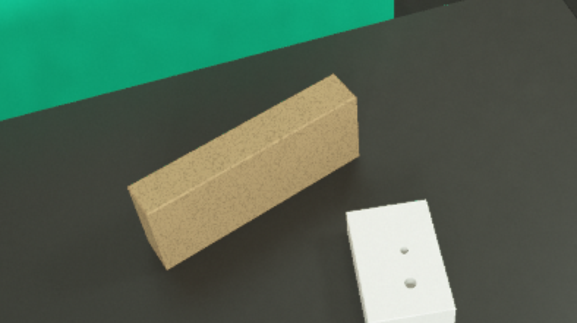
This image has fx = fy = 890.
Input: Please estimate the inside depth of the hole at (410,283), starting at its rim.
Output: 0.2 inches.
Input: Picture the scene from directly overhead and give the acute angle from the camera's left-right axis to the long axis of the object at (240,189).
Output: 33°.
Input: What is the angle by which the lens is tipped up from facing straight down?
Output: 37°.
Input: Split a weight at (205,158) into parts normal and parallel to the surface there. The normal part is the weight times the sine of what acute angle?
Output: 90°.
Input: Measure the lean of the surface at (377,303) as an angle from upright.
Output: 90°.
